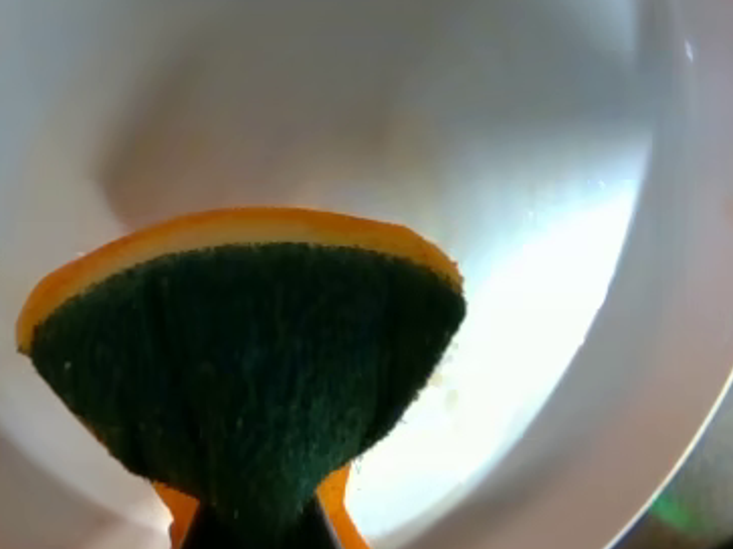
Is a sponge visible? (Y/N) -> Y
